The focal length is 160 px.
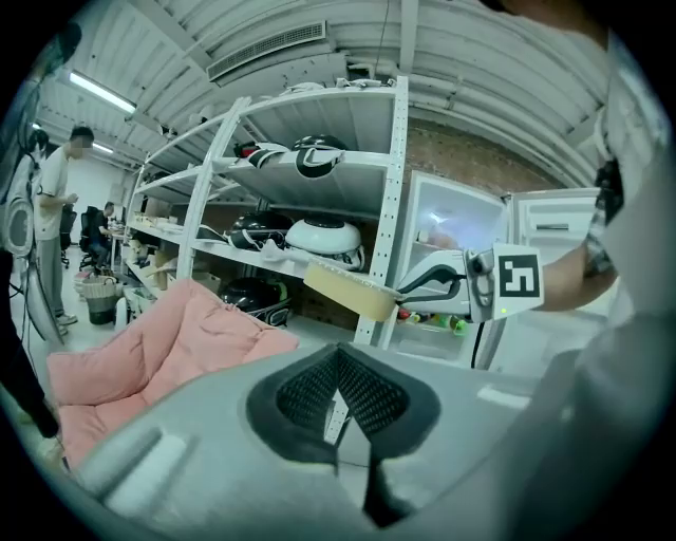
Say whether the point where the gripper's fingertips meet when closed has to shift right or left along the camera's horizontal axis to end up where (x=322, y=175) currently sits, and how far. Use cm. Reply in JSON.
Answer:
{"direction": "left", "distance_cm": 6.4}

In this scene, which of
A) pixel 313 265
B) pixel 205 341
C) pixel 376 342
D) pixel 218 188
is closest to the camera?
pixel 313 265

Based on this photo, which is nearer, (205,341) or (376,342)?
(205,341)

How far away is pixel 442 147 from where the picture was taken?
1051mm

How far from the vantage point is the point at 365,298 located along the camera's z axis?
0.735ft

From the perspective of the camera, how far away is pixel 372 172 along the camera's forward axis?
1.815 feet

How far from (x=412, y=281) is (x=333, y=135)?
107.0cm

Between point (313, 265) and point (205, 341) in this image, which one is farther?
point (205, 341)

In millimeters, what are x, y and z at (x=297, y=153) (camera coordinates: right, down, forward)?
(-161, -442, 532)

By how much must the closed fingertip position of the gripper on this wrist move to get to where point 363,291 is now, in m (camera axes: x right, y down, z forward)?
(0.028, -0.019, 0.115)

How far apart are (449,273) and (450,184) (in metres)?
0.572

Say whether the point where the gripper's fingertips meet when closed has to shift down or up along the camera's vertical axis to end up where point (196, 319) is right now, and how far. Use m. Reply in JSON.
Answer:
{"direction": "down", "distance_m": 0.120}

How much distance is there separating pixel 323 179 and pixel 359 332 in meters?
0.664

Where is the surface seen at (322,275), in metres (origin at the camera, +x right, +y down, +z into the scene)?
(-0.026, 0.013, 0.259)

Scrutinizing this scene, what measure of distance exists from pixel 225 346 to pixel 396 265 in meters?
0.645

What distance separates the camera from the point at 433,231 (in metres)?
0.727

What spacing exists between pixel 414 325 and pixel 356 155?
0.738 m

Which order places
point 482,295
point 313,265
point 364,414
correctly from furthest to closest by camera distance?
1. point 313,265
2. point 482,295
3. point 364,414

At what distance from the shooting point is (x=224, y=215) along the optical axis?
134.9cm

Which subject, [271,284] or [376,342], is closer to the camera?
[376,342]

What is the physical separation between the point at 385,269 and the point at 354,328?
801 mm

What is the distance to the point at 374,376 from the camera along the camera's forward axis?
7.1 centimetres

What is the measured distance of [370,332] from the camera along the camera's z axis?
0.471 meters

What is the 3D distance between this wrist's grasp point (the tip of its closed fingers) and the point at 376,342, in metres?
0.553

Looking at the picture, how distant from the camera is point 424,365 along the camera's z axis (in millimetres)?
75

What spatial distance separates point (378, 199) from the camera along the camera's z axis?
0.791 meters

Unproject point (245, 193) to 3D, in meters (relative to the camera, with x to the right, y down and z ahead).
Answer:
(-0.748, -0.591, 1.109)
